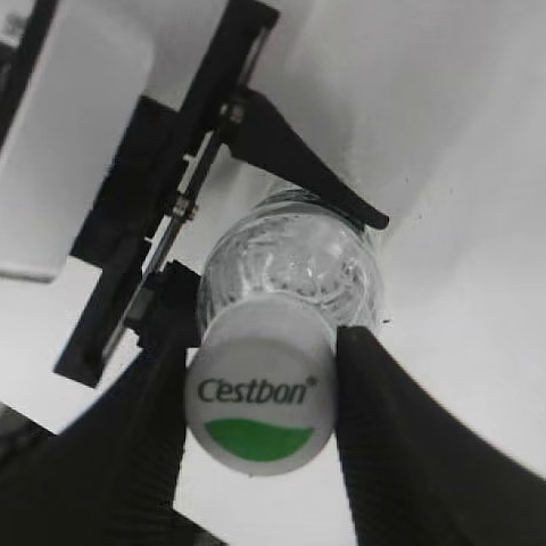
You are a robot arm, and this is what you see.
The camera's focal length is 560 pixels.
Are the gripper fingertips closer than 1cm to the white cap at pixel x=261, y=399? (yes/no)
no
